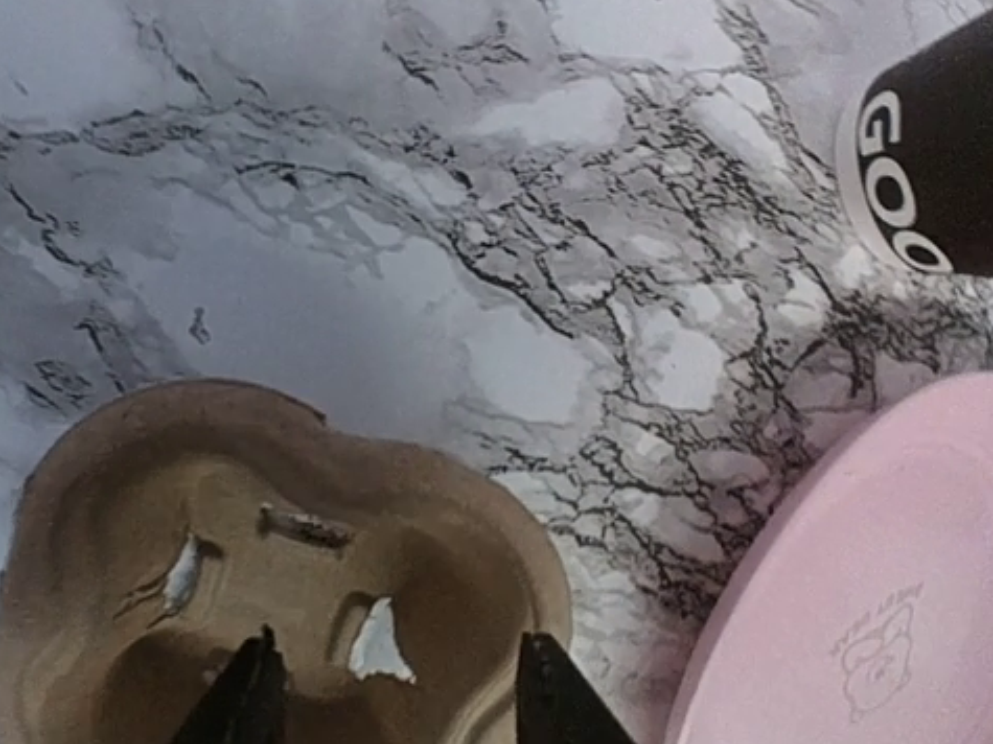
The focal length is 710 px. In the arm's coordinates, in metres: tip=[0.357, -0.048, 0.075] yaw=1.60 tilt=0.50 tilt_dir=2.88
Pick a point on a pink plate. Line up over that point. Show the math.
Pink plate: pixel (870, 655)
Going straight down, the gripper lands at: (357, 545)
Gap right in the image ~ 0.163 m
Gap up in the image ~ -0.060 m
Image right, in the arm's axes = (cos(yaw), sin(yaw)) = (cos(1.60), sin(1.60)) = (-0.029, 1.000)
Image up, in the arm's axes = (-sin(yaw), cos(yaw)) = (-1.000, -0.029)
Move = gap right * image right + gap up * image up = 0.163 * (-0.029, 1.000) + (-0.060) * (-1.000, -0.029) = (0.055, 0.165) m
Goal = tip + move = (0.357, -0.048) + (0.055, 0.165) = (0.412, 0.117) m
Length of the move = sqrt(0.055**2 + 0.165**2) = 0.174 m
Lined up before the move (within 0.02 m)? 0.174 >= 0.02, so no
